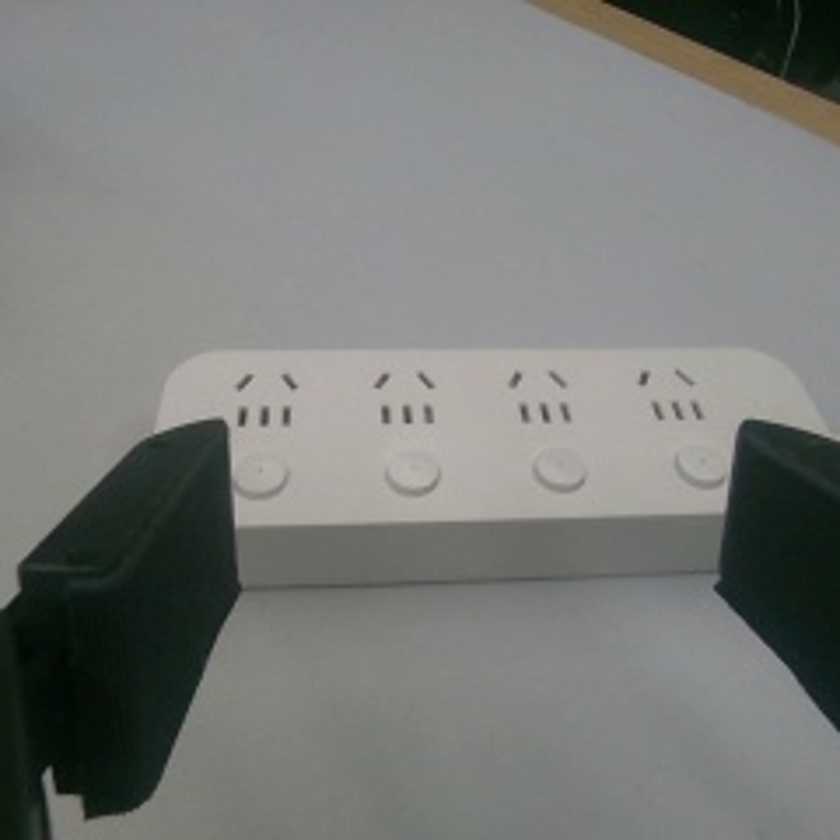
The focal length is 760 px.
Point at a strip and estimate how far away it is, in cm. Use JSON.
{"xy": [477, 460], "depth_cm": 21.3}
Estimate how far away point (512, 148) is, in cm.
39.0
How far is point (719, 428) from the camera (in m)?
0.226
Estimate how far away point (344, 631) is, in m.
0.211
